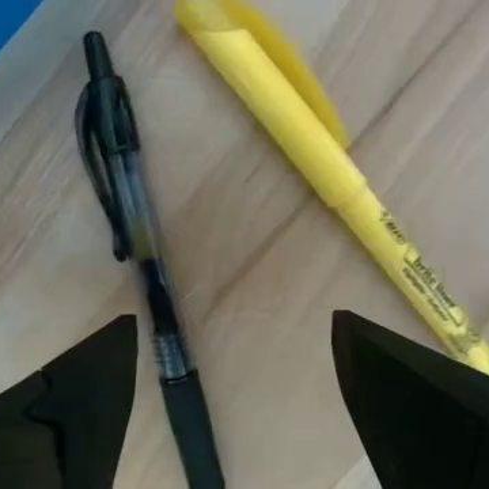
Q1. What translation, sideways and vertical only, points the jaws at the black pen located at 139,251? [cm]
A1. left: 2.3 and up: 1.7

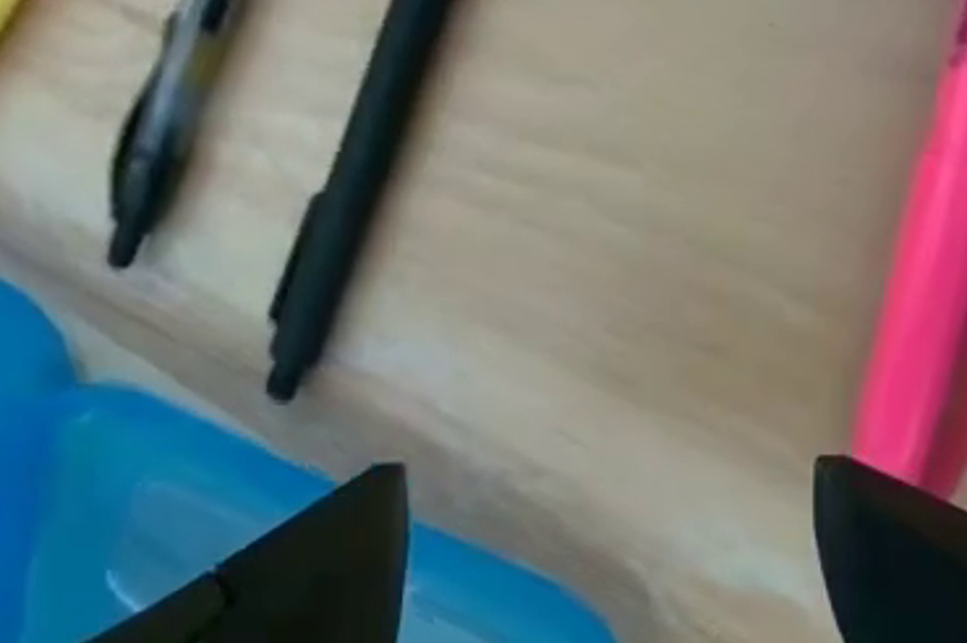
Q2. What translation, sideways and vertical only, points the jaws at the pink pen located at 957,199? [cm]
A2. right: 5.1 and up: 3.3

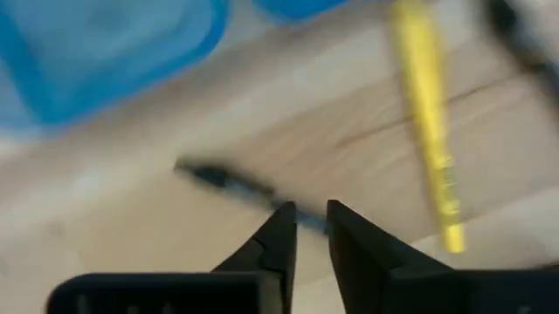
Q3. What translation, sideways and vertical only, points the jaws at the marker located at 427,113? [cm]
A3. right: 6.5 and up: 2.8

